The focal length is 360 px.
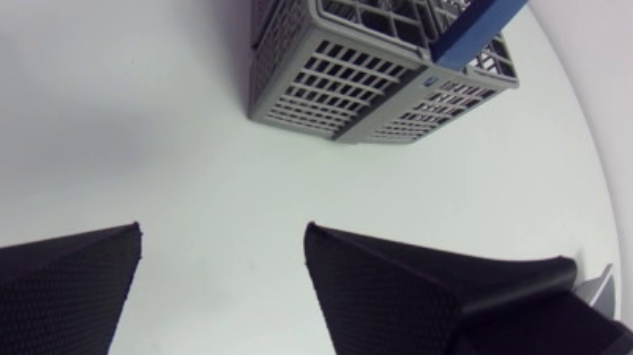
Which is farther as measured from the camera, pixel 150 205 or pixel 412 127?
pixel 412 127

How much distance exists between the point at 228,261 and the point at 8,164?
0.16m

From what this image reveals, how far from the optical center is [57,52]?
19.5 centimetres

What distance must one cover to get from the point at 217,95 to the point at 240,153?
0.151 feet

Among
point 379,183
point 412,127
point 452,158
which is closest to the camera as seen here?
point 412,127

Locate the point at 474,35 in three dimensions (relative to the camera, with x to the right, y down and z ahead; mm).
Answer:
(76, -61, 145)

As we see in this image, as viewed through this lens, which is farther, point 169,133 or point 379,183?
point 379,183

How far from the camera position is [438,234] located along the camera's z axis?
11.60 inches

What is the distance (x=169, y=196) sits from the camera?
21.0 centimetres

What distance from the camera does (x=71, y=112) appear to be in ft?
0.63

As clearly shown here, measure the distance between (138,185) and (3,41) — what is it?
16.0cm

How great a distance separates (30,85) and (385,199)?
277 millimetres

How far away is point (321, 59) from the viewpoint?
6.83 inches

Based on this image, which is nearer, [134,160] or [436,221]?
[134,160]

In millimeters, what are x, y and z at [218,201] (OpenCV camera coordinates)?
(-62, 16, 223)

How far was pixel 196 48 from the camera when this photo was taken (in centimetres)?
24.3

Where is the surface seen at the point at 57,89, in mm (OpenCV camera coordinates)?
(-172, -58, 191)

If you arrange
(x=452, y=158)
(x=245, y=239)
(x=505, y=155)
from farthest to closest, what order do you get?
(x=505, y=155) → (x=452, y=158) → (x=245, y=239)

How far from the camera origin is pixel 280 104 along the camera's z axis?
220mm

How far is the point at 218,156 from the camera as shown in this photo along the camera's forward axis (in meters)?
0.23

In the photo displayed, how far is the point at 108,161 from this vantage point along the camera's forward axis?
7.76 inches

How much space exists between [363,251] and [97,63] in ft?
0.74

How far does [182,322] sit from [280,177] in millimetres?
116
